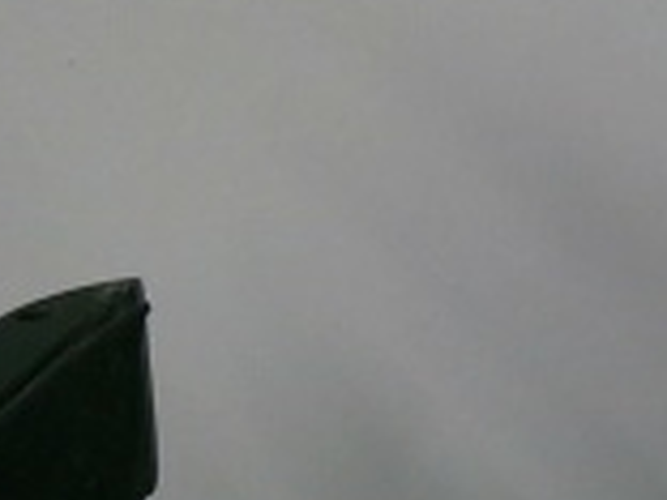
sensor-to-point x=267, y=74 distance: 199 millimeters
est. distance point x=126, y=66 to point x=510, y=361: 109 millimeters
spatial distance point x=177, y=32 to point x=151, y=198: 45 millimeters
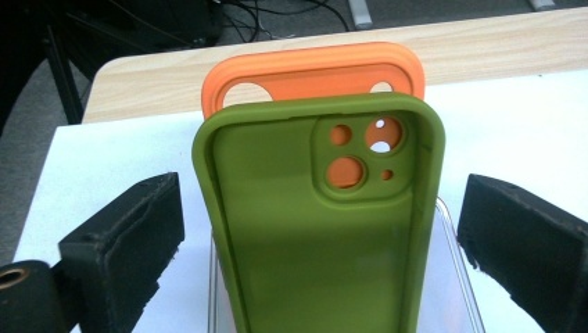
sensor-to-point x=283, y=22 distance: 1254 millimeters
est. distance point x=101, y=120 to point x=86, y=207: 100 millimeters
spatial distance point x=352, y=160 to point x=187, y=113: 195 millimeters
